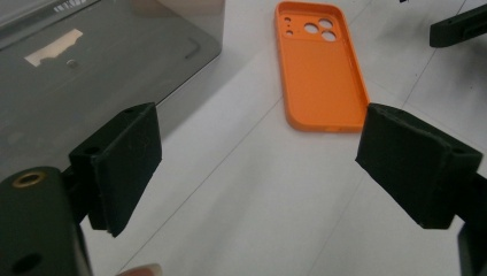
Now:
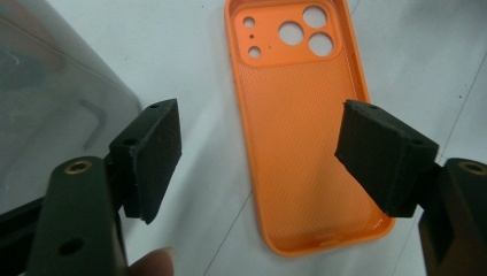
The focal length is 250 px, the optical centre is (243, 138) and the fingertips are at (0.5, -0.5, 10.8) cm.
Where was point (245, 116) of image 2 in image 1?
[282, 57]
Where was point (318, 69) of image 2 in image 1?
[327, 46]
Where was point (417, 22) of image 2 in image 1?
[388, 37]
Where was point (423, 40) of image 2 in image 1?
[391, 45]
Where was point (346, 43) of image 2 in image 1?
[344, 36]
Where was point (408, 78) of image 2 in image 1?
[382, 61]
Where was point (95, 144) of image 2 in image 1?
[194, 58]
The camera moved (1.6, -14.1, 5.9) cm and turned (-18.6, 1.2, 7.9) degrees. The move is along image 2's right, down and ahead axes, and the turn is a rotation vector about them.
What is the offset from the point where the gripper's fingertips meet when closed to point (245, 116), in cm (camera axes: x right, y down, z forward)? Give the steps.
Same point in image 1: (282, 57)
Lens distortion: small
Without the rotation = (282, 57) rotated by (18.6, -1.2, -7.9) degrees = (263, -52)
Disparity in y = -52 - 116 = -168 px
Pixels from centre = -52 - 138 = -190 px
Depth = (focal length * move down - pixels from centre * move ahead) / disparity = (250 * (-14.1) - (-190) * 5.9) / (-168) = (-3525 - (-1121)) / (-168) = -2404 / (-168) = 14.3 cm
Right of the camera = (x - centre x) * depth / focal length = (245 - 243) * 14.3 / 250 = 0.1 cm
Down from the camera = (y - centre y) * depth / focal length = (116 - 138) * 14.3 / 250 = -1.3 cm
From the fingertips = (right, down, depth) - fingertips = (0.1, -1.3, 14.3) - (0.5, -0.5, 10.8) = (-0.4, -0.8, 3.5) cm
Between the fingers? no
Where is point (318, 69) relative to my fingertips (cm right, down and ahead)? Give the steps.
Same point in image 1: (327, 46)
Lens distortion: small
Without the rotation = (327, 46) rotated by (18.6, -1.2, -7.9) degrees = (316, -75)
Disparity in y = -75 - 69 = -144 px
Pixels from centre = -75 - 138 = -213 px
Depth = (focal length * move down - pixels from centre * move ahead) / disparity = (250 * (-14.1) - (-213) * 5.9) / (-144) = (-3525 - (-1256.7)) / (-144) = -2268.3 / (-144) = 15.8 cm
Right of the camera = (x - centre x) * depth / focal length = (318 - 243) * 15.8 / 250 = 4.7 cm
Down from the camera = (y - centre y) * depth / focal length = (69 - 138) * 15.8 / 250 = -4.4 cm
From the fingertips = (right, down, depth) - fingertips = (4.7, -4.4, 15.8) - (0.5, -0.5, 10.8) = (4.2, -3.9, 5.0) cm
Between the fingers? no
